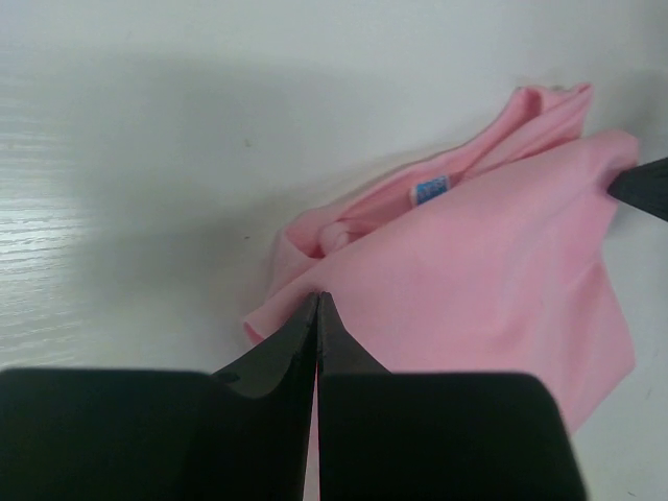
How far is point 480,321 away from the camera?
0.21 metres

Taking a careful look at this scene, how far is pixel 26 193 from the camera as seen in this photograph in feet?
0.45

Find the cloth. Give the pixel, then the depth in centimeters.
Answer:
[491, 282], 20.6 centimeters

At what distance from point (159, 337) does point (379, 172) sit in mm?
122

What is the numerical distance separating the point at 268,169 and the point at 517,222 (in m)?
0.12

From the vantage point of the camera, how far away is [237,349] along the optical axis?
177mm

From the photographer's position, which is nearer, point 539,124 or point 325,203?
point 325,203

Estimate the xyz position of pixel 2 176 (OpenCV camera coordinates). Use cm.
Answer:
(-10.8, -2.5, 13.2)

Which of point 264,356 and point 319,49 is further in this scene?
point 319,49

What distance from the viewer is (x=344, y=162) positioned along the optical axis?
190 millimetres

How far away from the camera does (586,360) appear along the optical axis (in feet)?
0.83

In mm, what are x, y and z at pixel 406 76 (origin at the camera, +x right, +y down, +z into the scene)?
(35, -87, 199)

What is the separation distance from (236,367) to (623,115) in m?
0.33

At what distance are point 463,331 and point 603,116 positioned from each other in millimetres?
191

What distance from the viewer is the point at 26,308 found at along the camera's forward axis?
140 millimetres

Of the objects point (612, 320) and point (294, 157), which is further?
point (612, 320)

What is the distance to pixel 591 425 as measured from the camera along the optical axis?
0.32m

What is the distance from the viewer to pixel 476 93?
0.725ft
